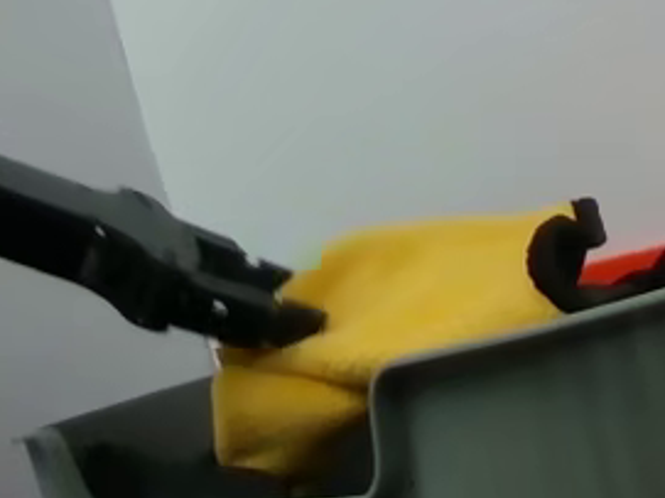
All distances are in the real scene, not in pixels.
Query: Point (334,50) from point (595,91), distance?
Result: Looks like 16.6 cm.
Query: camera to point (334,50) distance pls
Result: Point (334,50) sits about 80.6 cm away.
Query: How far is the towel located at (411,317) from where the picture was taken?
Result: 54.7 cm.
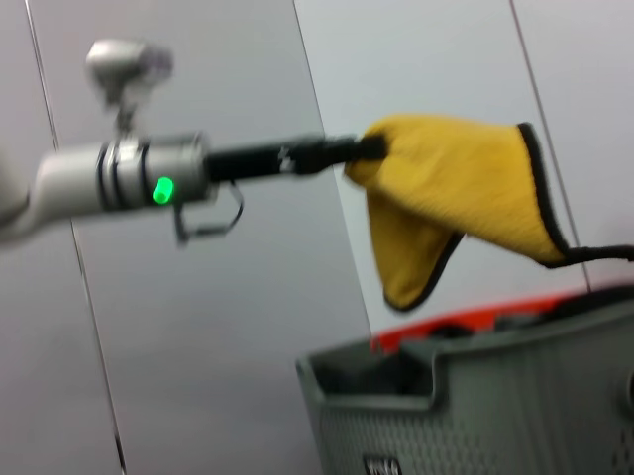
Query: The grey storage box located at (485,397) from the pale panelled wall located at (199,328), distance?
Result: Looks like 50.1 cm.
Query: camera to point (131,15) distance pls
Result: Point (131,15) sits about 84.3 cm away.
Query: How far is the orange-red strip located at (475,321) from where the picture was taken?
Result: 75.6 cm.
